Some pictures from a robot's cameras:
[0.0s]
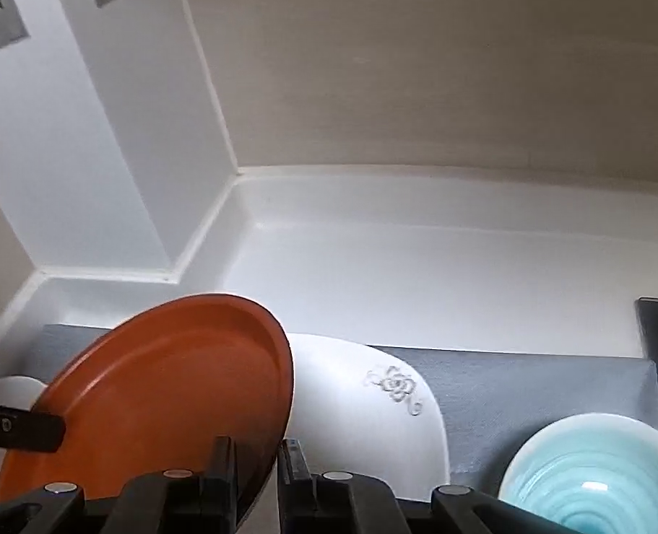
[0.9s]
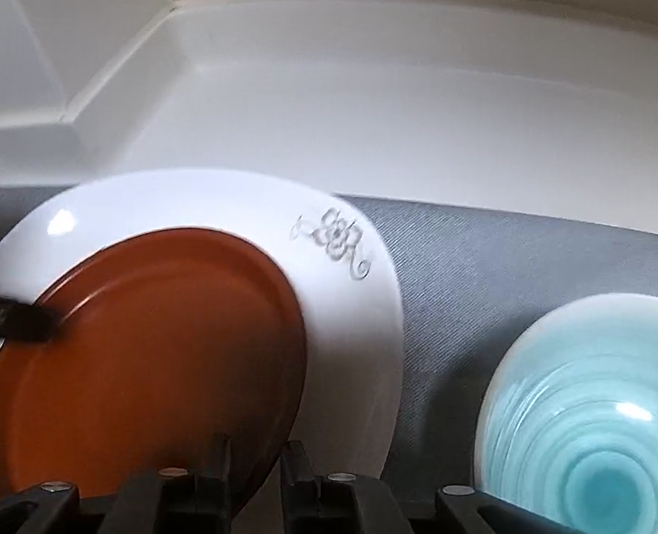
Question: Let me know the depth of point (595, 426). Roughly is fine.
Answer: 17cm

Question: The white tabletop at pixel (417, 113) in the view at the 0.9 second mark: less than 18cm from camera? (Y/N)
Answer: N

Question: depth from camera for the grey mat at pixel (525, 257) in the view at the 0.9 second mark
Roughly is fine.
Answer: 23cm

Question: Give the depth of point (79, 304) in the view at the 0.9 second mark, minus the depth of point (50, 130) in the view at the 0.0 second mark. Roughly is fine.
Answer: -13cm

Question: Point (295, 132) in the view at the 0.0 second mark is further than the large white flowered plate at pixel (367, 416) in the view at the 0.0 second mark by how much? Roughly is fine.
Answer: 14cm

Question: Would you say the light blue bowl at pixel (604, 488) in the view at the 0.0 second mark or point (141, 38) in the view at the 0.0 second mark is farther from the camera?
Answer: point (141, 38) in the view at the 0.0 second mark

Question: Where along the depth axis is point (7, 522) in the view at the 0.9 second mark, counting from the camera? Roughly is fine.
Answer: 7cm

